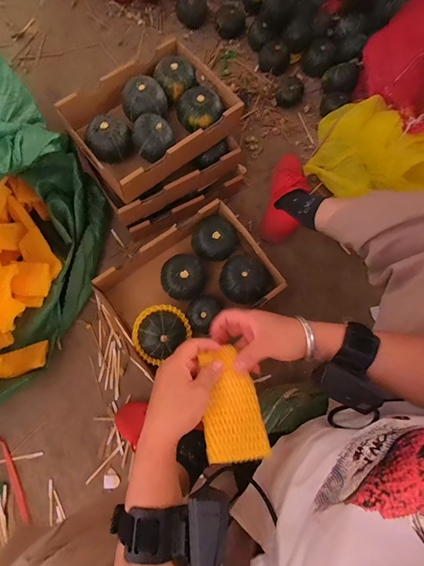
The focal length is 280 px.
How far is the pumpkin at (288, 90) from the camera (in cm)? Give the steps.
Endpoints: (288, 75), (288, 108)
Real span ~ 9.2 cm
Span in pixels = 108 - 75 = 33 px
Distance = focal length * real span / span in pixels = 280 * 9.2 / 33 = 78.1 cm
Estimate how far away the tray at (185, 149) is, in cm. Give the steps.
Endpoints: (87, 158), (214, 74)
Real span ~ 31.6 cm
Span in pixels = sqrt((214 - 87)**2 + (158 - 74)**2) = 152 px
Distance = focal length * real span / span in pixels = 280 * 31.6 / 152 = 58.2 cm
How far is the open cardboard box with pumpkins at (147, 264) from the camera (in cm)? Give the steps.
Endpoints: (122, 326), (254, 238)
Real span ~ 31.2 cm
Span in pixels = sqrt((254 - 122)**2 + (326 - 238)**2) = 159 px
Distance = focal length * real span / span in pixels = 280 * 31.2 / 159 = 54.9 cm
